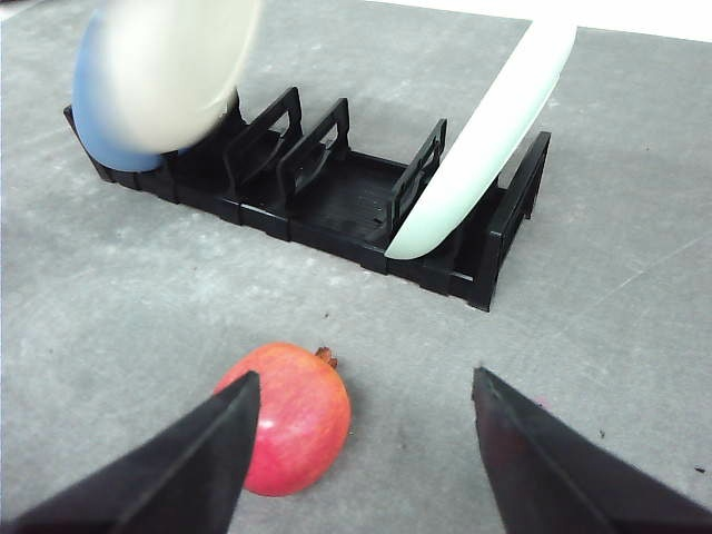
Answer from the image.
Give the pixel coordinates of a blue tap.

The camera can't see the blue tap from here.

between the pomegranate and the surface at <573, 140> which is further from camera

The surface at <573, 140> is more distant.

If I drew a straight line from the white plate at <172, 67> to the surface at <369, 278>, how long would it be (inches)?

I'd say 8.6 in.

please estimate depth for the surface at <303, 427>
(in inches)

Roughly 9.9 in from the viewpoint.

